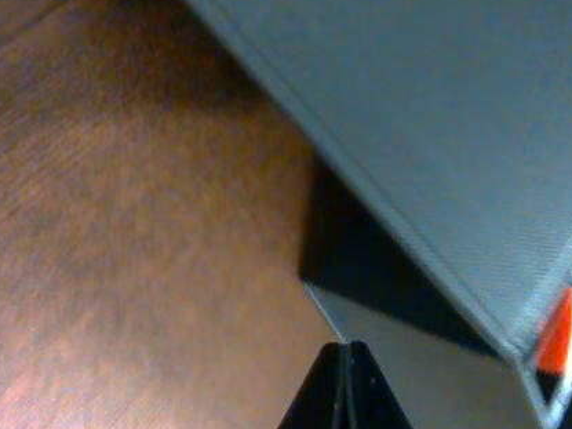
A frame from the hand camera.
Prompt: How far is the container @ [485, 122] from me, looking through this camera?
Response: 9.9 cm.

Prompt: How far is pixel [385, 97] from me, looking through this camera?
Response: 9.4 cm.

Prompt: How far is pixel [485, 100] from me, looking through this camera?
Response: 10.1 cm.

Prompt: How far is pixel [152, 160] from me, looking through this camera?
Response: 13.1 cm.

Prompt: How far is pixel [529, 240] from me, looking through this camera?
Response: 9.5 cm.

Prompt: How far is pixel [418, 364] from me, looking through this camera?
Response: 13.3 cm.

